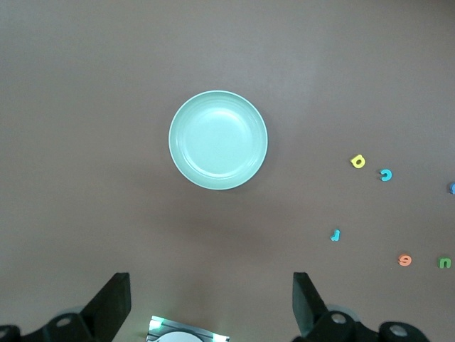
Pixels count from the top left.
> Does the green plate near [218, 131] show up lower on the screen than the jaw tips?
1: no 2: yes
1
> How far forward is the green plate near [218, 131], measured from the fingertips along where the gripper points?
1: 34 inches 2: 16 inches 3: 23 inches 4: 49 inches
2
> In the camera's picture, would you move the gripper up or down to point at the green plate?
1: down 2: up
2
